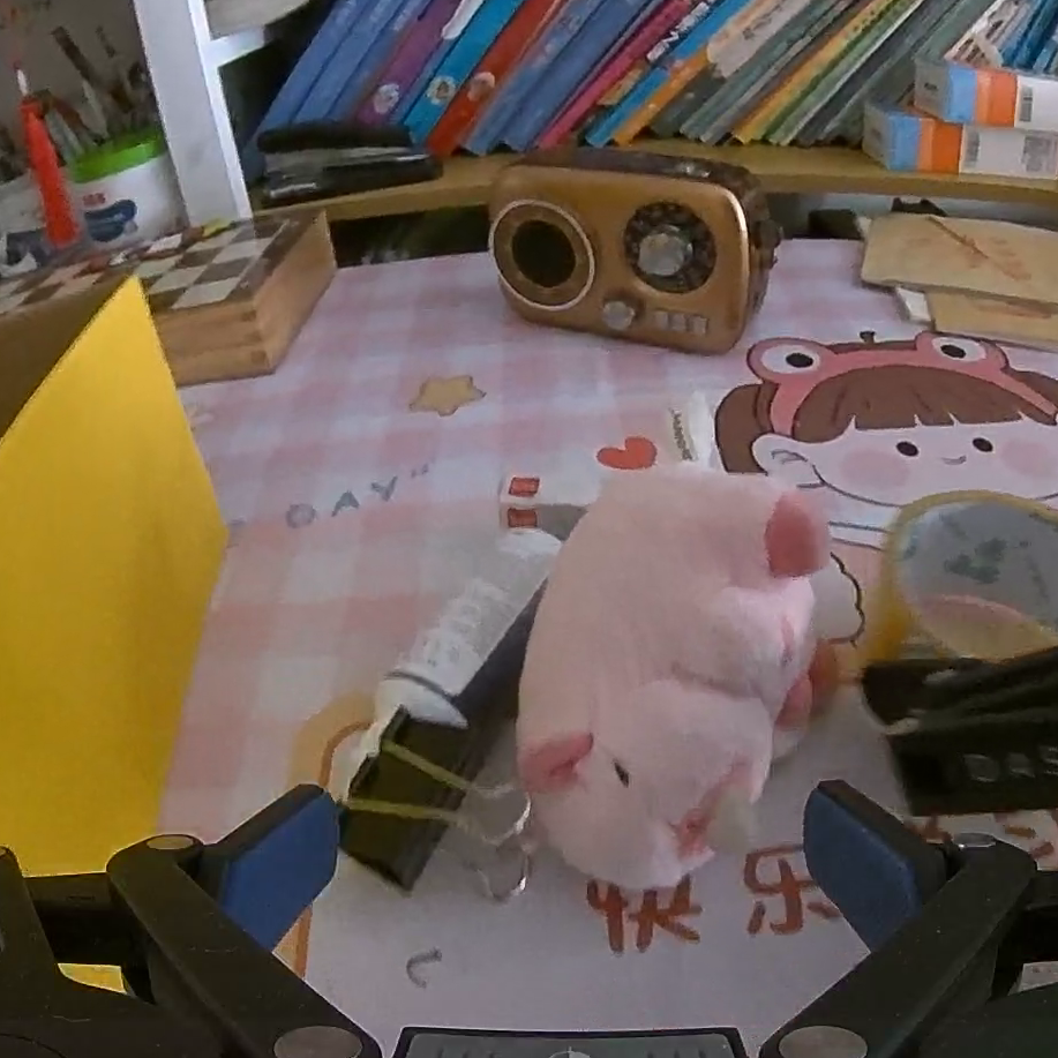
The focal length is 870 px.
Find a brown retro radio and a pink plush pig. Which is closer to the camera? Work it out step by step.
Brown retro radio: at (630, 265), depth: about 38.5 cm
Pink plush pig: at (676, 669), depth: about 19.1 cm
Depths: 19.1 < 38.5
Closer: pink plush pig
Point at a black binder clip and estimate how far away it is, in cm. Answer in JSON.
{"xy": [411, 796], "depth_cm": 19.8}
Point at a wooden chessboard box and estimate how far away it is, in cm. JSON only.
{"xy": [226, 300], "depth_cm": 40.1}
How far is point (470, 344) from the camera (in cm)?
43.0
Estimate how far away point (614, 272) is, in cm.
39.2
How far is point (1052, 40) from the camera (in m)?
0.474
